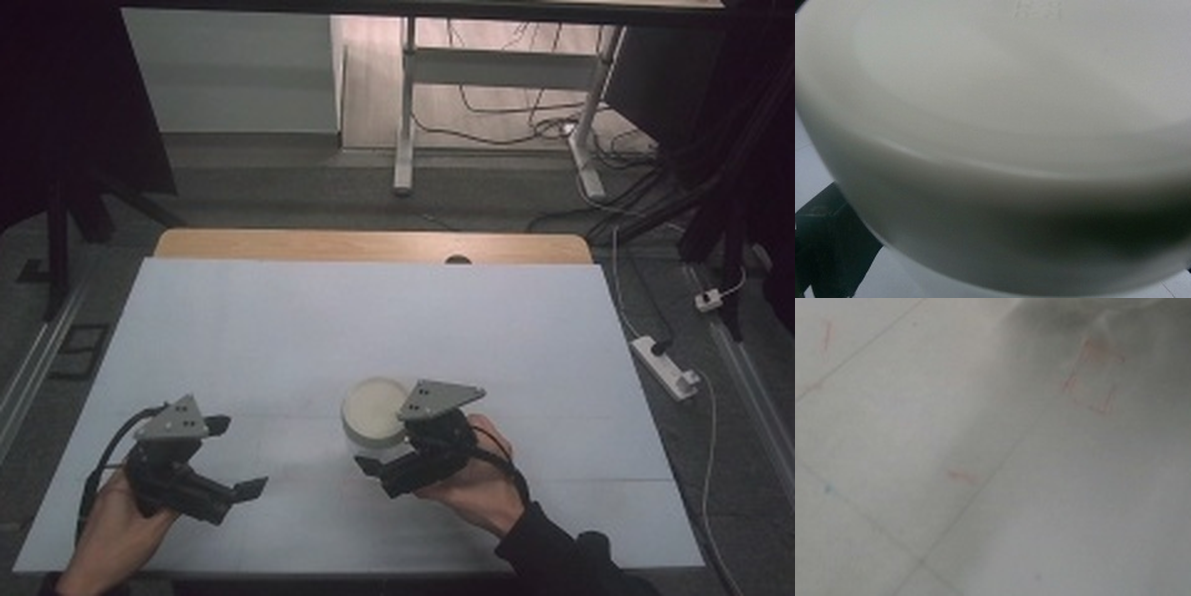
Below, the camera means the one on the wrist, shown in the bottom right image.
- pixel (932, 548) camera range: 17 centimeters
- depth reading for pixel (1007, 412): 21 centimeters
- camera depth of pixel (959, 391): 21 centimeters
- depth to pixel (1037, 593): 17 centimeters
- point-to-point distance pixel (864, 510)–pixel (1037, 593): 8 centimeters
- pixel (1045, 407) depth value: 22 centimeters
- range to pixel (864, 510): 18 centimeters
